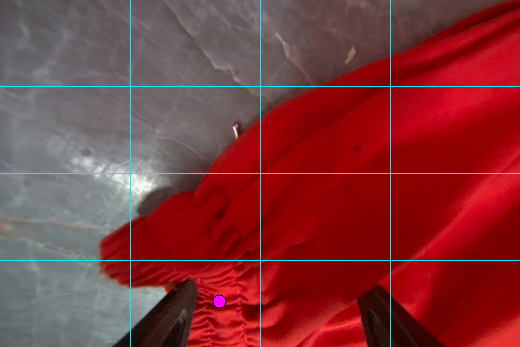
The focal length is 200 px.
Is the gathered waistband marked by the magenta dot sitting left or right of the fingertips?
left
